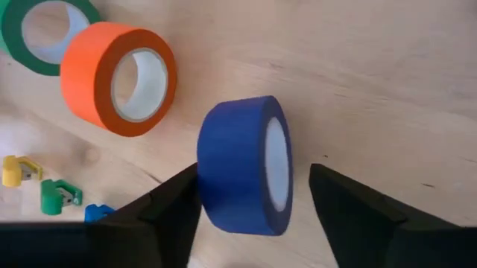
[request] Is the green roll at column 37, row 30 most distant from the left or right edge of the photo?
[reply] right
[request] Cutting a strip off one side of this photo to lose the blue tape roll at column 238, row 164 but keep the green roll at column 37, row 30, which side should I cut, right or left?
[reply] right
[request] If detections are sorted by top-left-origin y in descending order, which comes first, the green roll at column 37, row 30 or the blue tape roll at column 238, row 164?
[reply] the blue tape roll
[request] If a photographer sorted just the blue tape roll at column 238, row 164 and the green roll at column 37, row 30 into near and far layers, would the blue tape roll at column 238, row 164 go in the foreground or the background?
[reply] the foreground
